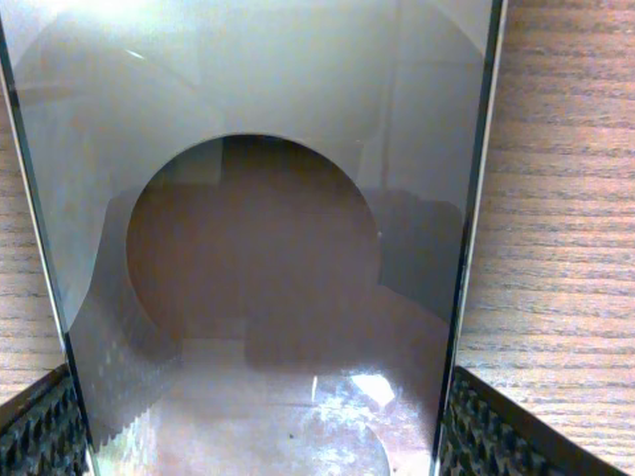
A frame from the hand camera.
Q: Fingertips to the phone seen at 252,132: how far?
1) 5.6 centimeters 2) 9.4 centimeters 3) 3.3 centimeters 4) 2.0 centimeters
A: 1) 5.6 centimeters
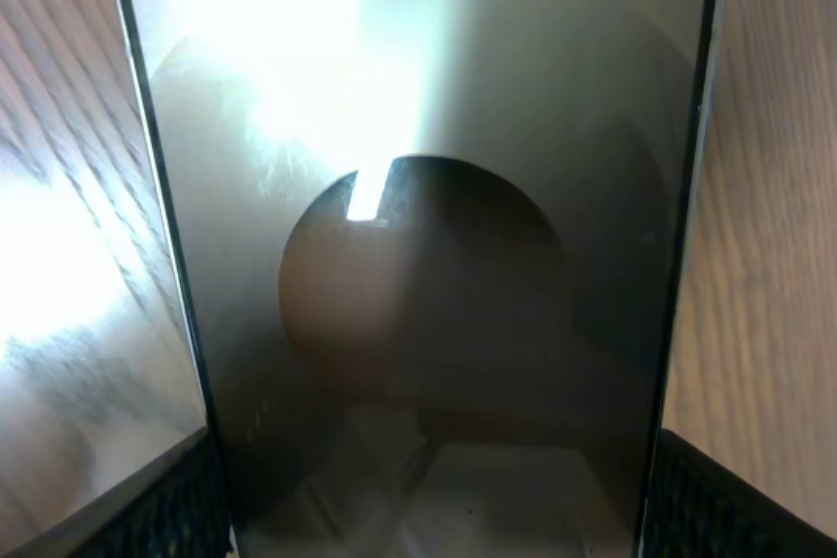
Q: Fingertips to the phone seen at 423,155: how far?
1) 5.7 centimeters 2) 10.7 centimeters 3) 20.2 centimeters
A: 1) 5.7 centimeters
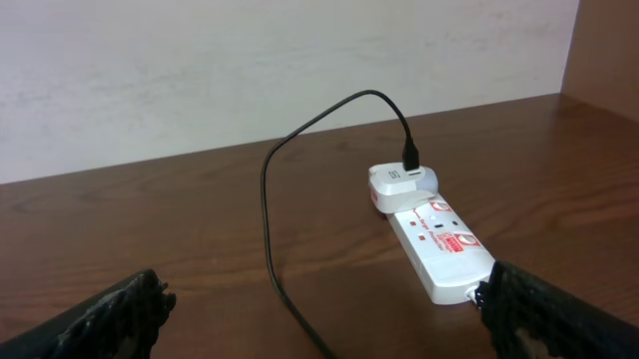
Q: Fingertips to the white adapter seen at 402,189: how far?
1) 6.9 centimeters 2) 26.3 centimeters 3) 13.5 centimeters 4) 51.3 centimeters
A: 2) 26.3 centimeters
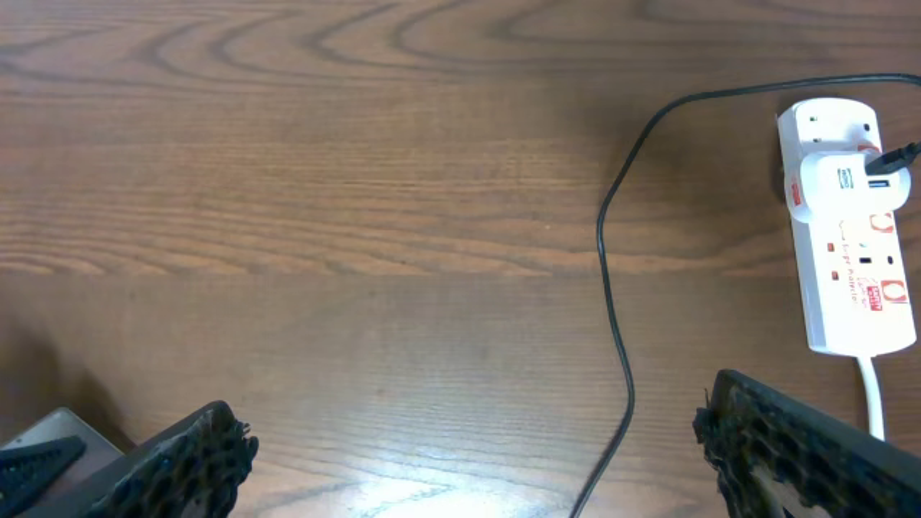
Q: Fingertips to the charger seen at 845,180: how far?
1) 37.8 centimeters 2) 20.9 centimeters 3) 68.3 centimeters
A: 1) 37.8 centimeters
